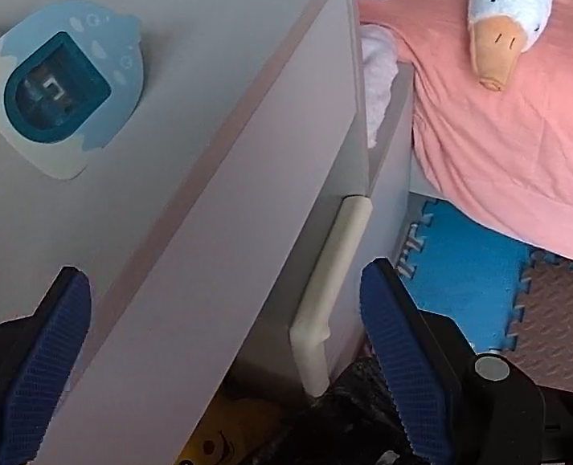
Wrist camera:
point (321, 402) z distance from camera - 26.5 inches.
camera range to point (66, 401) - 7.1 inches.
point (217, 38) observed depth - 11.3 inches.
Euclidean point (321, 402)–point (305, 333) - 8.2 inches.
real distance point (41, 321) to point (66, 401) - 4.3 inches.
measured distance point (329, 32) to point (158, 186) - 7.7 inches.
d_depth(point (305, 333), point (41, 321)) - 16.8 inches.
